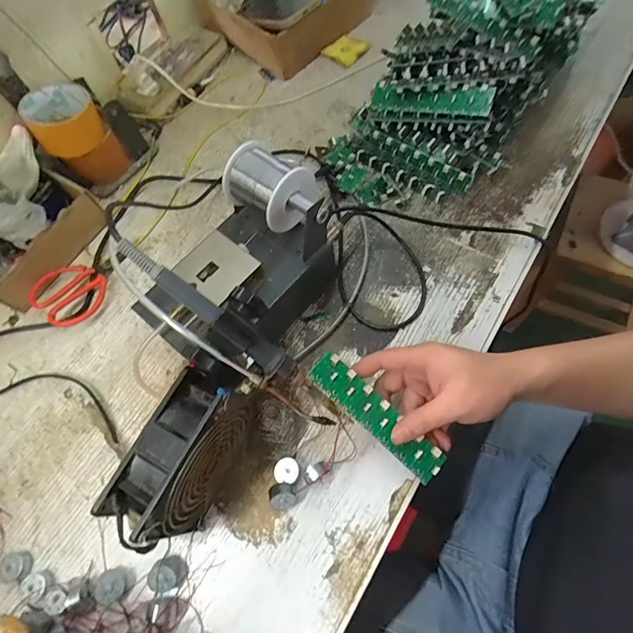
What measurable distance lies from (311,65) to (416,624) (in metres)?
0.722

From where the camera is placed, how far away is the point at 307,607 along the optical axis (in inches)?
13.58

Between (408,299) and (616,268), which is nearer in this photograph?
(408,299)

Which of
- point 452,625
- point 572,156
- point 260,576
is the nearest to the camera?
point 260,576

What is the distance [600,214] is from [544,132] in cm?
41.5

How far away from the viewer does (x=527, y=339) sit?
41.43 inches

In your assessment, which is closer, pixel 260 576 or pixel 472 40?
pixel 260 576

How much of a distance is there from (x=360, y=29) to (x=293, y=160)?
30.2cm

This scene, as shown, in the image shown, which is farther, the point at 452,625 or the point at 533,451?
the point at 533,451

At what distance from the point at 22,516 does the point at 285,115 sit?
567 millimetres

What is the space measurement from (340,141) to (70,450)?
1.567ft

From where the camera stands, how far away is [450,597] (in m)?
0.434

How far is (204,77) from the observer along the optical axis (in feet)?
2.057

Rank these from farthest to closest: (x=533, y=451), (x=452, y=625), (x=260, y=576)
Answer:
(x=533, y=451) → (x=452, y=625) → (x=260, y=576)

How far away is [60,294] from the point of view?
48.3 centimetres

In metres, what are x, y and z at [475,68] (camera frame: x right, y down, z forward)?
(0.172, -0.269, 0.447)

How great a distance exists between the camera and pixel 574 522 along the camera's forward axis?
0.407m

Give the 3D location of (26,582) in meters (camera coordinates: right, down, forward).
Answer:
(-0.256, 0.235, 0.364)

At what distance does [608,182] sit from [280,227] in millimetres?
746

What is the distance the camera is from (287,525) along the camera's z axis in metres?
0.374

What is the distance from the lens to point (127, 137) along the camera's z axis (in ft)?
1.777

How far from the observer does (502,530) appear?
1.404 feet

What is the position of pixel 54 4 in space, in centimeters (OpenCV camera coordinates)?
(-31.6, -37.6, 49.8)
